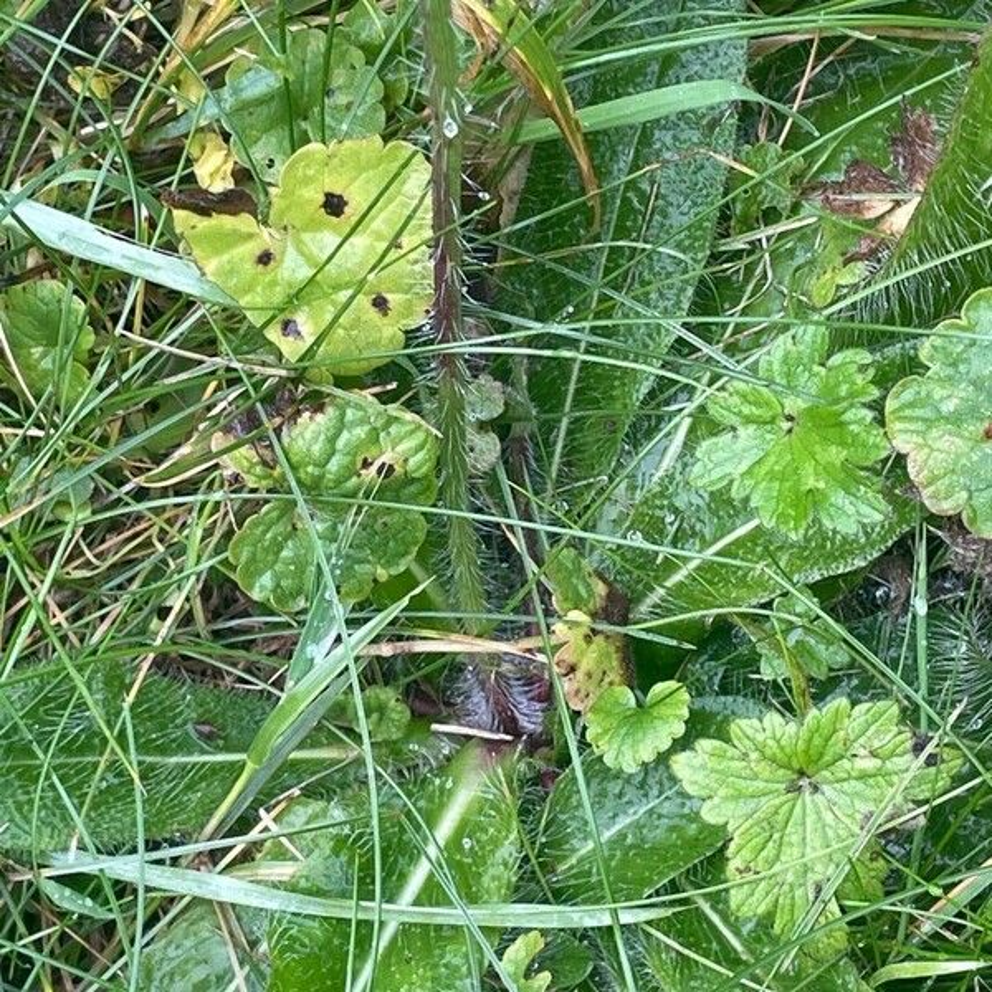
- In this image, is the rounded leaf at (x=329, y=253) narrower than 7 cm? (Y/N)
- Y
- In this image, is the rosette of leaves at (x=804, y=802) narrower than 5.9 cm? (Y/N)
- Y
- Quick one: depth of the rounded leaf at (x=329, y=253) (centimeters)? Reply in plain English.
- From the lens, the rounded leaf at (x=329, y=253) is about 28.1 cm away.
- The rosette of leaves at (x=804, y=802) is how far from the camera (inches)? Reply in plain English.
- The rosette of leaves at (x=804, y=802) has a depth from the camera of 11.1 in.
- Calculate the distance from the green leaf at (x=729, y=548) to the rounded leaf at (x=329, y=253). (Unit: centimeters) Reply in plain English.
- Taking depth into account, the green leaf at (x=729, y=548) and the rounded leaf at (x=329, y=253) are 7.7 cm apart.
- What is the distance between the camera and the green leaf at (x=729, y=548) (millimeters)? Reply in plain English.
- The green leaf at (x=729, y=548) is at a depth of 300 mm.
